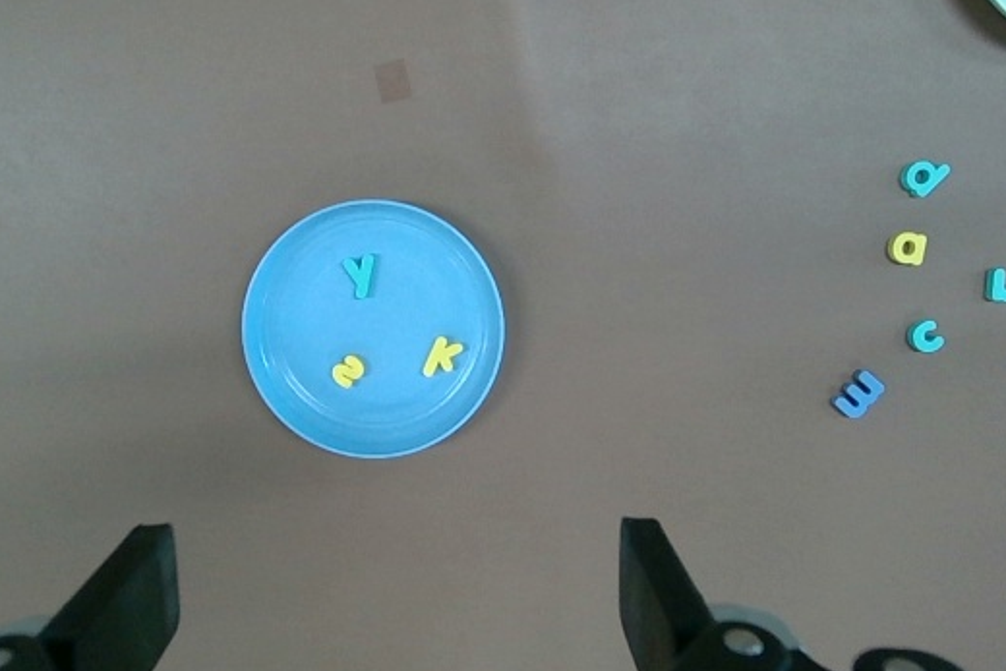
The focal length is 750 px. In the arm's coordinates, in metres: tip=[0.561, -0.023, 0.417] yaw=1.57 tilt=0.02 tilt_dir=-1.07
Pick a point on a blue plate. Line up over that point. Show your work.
Blue plate: pixel (316, 316)
Spot straight below the gripper: (444, 280)
Gap right in the picture ≈ -0.100 m
Gap up in the picture ≈ -0.025 m
Picture right, in the arm's axes = (cos(yaw), sin(yaw)) = (cos(1.57), sin(1.57)) = (0.001, 1.000)
Picture up, in the arm's axes = (-sin(yaw), cos(yaw)) = (-1.000, 0.001)
Move = gap right × picture right + gap up × picture up = -0.100 × (0.001, 1.000) + (-0.025) × (-1.000, 0.001) = (0.025, -0.100) m
Target = tip + move = (0.561, -0.023) + (0.025, -0.100) = (0.586, -0.123) m
Distance to move = √(0.025² + (-0.100)²) = 0.103 m
Lined up before moving (within 0.02 m)? 0.103 ≥ 0.02, so no
